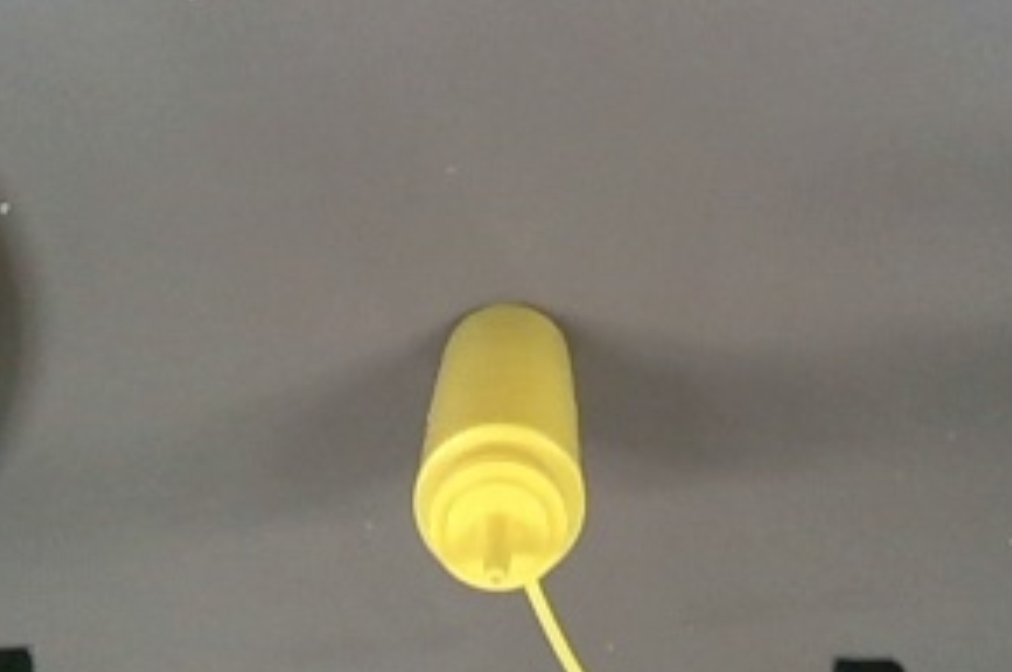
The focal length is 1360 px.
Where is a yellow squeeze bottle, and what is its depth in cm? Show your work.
Location: (498, 484)
Edges: (431, 549), (583, 523)
Size in the image = sqrt((583 - 431)^2 + (549 - 523)^2) = 154 px
True size: about 4.2 cm
Depth = focal length * true size / size in the image = 1360 * 4.2 / 154 = 37.1 cm
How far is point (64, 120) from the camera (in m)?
0.49
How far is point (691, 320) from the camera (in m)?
0.51
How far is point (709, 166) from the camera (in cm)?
49.4
